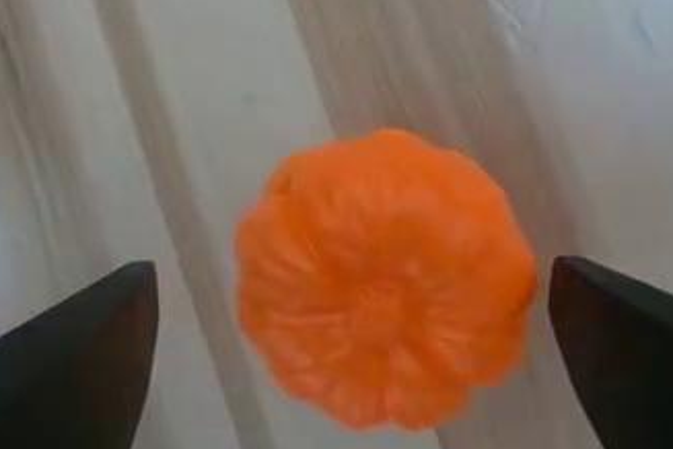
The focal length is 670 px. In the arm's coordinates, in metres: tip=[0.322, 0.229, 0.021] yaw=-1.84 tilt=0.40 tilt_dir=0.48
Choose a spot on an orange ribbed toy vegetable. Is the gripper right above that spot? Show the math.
Orange ribbed toy vegetable: pixel (385, 281)
Going straight down, the gripper lands at: (358, 283)
Gap right in the image ≈ 0.005 m
Gap up in the image ≈ 0.001 m
Image right, in the arm's axes = (cos(yaw), sin(yaw)) = (cos(-1.84), sin(-1.84)) = (-0.266, -0.964)
Image up, in the arm's axes = (-sin(yaw), cos(yaw)) = (0.964, -0.266)
Move = gap right × image right + gap up × image up = 0.005 × (-0.266, -0.964) + 0.001 × (0.964, -0.266) = (0.000, -0.005) m
Goal = tip + move = (0.322, 0.229) + (0.000, -0.005) = (0.322, 0.224) m
Distance to move = √(0.000² + (-0.005)²) = 0.005 m
Lined up (within 0.02 m)? 0.005 < 0.02, so yes
